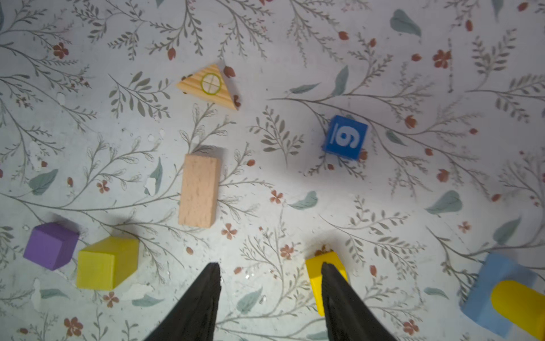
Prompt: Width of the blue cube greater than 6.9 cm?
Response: No.

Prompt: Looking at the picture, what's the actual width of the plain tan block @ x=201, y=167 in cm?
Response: 3.1

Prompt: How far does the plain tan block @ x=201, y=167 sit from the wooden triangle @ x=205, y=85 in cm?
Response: 6.7

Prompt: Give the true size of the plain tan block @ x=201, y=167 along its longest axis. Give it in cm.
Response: 6.0

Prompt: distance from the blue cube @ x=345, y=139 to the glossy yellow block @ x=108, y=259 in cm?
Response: 21.7

